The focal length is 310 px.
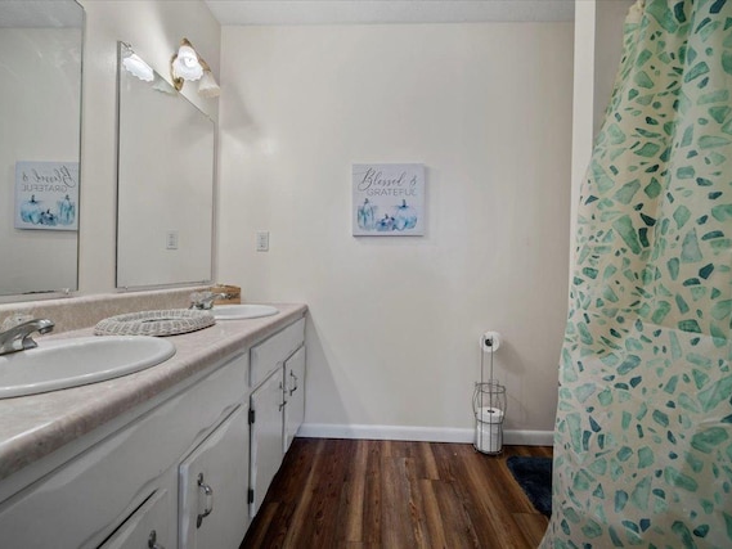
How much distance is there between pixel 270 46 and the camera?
1.87 meters

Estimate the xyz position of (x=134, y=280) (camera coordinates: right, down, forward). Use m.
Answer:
(-0.97, 0.03, 1.28)

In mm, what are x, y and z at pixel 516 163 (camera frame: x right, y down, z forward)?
(884, -651, 1818)

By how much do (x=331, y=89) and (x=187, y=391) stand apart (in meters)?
1.80

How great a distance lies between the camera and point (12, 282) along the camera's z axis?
86 centimetres

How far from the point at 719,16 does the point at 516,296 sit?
1.37m

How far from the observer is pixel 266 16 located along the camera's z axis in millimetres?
1794

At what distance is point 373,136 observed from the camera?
6.07 ft

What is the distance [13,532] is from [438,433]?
5.93 ft

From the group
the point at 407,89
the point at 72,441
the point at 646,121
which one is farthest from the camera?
the point at 407,89

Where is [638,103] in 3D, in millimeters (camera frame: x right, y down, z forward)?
(669, -420, 761)

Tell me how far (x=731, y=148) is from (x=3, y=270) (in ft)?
5.78

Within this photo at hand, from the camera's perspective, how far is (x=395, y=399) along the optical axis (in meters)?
1.86

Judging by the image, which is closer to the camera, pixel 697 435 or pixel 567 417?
pixel 697 435

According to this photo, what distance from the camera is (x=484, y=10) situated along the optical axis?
172 cm

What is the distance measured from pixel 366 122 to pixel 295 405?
1.67 meters

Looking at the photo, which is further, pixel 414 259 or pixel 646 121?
pixel 414 259

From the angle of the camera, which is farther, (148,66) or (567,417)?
(148,66)

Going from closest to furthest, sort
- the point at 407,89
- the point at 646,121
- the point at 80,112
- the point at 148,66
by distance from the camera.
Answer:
the point at 646,121, the point at 80,112, the point at 148,66, the point at 407,89

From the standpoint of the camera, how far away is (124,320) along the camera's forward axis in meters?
1.01

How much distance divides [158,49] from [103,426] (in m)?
1.66

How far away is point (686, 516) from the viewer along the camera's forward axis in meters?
0.60

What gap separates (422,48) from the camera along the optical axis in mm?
1824
